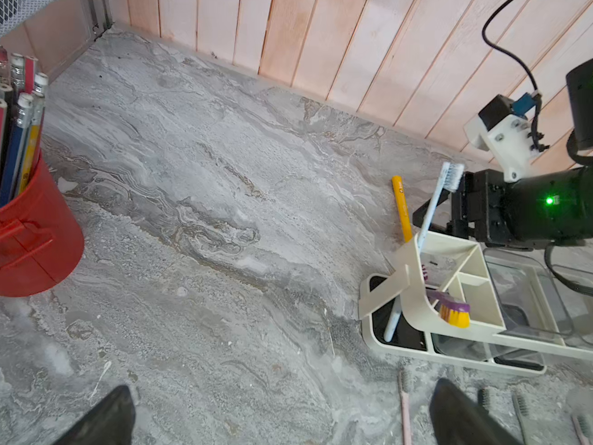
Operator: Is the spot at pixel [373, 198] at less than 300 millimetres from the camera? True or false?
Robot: false
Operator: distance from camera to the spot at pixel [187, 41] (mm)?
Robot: The spot at pixel [187, 41] sits 539 millimetres from the camera.
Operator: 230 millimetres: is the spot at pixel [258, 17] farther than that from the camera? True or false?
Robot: true
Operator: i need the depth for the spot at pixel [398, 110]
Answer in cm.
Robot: The z-distance from the camera to the spot at pixel [398, 110] is 57.1 centimetres.
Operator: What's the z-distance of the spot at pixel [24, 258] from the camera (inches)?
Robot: The camera is separated from the spot at pixel [24, 258] by 9.0 inches.
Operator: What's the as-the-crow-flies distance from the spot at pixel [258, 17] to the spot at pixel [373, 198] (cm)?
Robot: distance from the spot at pixel [258, 17] to the spot at pixel [373, 198] is roughly 33.2 centimetres
